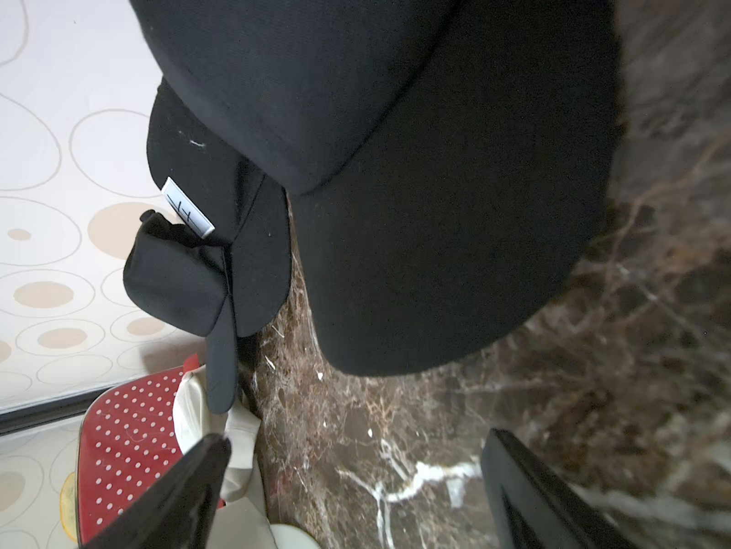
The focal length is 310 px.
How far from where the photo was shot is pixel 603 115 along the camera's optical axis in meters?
0.076

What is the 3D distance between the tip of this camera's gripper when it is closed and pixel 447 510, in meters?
0.063

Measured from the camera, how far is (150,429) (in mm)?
487

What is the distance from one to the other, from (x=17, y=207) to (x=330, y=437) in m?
0.402

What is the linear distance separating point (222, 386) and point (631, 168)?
1.124ft

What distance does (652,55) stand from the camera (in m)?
0.070

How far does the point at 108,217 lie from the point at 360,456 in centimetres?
40.2

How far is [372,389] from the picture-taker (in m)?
0.163

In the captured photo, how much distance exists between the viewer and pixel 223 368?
0.306 meters

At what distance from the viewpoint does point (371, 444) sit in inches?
6.61

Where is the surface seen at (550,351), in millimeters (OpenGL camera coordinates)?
(54, -21, -92)

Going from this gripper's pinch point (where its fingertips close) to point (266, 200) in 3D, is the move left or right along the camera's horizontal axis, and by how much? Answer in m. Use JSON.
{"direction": "left", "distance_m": 0.077}

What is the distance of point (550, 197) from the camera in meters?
0.084

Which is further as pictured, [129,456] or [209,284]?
[129,456]

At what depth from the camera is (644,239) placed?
0.074m

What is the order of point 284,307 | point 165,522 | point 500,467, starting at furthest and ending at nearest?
point 284,307, point 500,467, point 165,522

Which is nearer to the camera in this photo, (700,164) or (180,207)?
(700,164)

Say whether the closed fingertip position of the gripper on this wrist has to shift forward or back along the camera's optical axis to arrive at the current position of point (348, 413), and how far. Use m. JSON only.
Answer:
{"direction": "forward", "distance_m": 0.089}

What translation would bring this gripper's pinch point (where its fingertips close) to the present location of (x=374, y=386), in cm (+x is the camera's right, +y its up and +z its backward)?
(0.7, -0.5, -6.7)

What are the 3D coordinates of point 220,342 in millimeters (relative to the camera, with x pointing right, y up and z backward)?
(-143, -62, -299)

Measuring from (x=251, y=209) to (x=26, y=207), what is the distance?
283 millimetres

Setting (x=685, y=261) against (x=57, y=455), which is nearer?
(x=685, y=261)

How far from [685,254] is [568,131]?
0.037m

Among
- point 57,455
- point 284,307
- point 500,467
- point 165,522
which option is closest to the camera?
point 165,522

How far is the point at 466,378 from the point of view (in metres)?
0.116

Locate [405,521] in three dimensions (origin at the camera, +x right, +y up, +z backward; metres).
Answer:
(0.019, -0.111, -0.150)

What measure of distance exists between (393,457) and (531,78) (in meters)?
0.154
